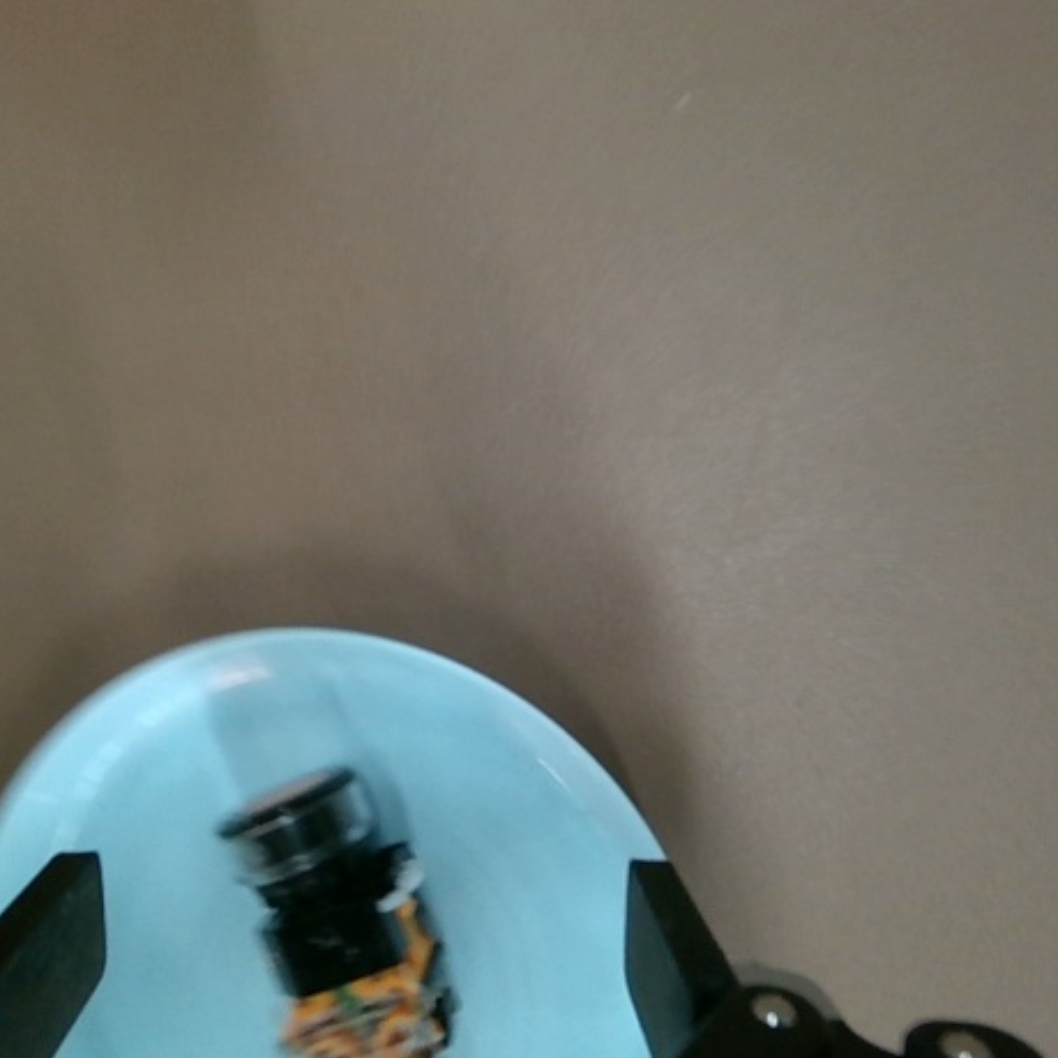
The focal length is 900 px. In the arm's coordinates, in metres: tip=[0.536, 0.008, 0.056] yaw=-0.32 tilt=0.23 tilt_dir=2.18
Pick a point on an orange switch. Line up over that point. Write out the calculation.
Orange switch: pixel (342, 946)
Where the gripper would land: (426, 806)
Error right in the image: about -0.014 m
Error up in the image: about -0.024 m
Image right, in the arm's axes = (cos(yaw), sin(yaw)) = (cos(-0.32), sin(-0.32)) = (0.949, -0.315)
Image up, in the arm's axes = (-sin(yaw), cos(yaw)) = (0.315, 0.949)
Move = error right * image right + error up * image up = -0.014 * (0.949, -0.315) + (-0.024) * (0.315, 0.949) = (-0.021, -0.018) m
New position = tip + move = (0.536, 0.008) + (-0.021, -0.018) = (0.515, -0.010) m
Length of the move = sqrt((-0.021)^2 + (-0.018)^2) = 0.028 m
Lined up already (within 0.02 m)? 0.028 >= 0.02, so no
